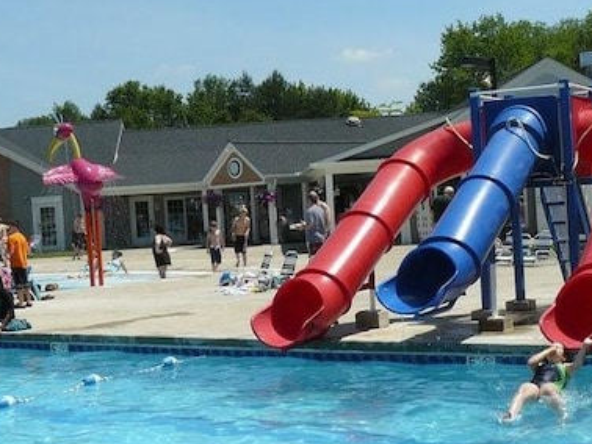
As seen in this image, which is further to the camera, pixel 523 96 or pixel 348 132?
pixel 348 132

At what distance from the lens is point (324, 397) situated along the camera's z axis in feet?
35.1

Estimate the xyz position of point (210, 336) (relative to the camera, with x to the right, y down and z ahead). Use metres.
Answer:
(-1.03, 1.39, 13.10)

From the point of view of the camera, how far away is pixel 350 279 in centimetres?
1183

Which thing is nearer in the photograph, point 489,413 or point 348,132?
point 489,413

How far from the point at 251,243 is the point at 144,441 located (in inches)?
1143

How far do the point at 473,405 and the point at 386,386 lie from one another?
1263mm

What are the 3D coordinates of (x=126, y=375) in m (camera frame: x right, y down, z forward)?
(-1.96, 1.78, 12.48)

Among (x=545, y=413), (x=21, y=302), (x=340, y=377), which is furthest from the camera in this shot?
(x=21, y=302)

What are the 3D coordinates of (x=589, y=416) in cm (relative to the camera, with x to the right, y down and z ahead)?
(248, 165, 916)

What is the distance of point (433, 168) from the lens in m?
13.2

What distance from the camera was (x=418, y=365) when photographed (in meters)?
11.8

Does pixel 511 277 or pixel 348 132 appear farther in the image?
pixel 348 132

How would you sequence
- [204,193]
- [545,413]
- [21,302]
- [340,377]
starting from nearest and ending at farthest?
1. [545,413]
2. [340,377]
3. [21,302]
4. [204,193]

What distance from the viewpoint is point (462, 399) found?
33.8ft

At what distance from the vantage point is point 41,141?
47.0 m

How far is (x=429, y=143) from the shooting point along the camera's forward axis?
13.4 metres

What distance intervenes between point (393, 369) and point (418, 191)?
2278 mm

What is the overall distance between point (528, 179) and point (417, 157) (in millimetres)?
1360

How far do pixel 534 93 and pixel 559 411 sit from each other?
16.8 ft

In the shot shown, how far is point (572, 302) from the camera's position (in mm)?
10431

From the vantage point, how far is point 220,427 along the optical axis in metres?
9.76

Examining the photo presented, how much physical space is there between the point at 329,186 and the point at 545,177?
68.1 ft
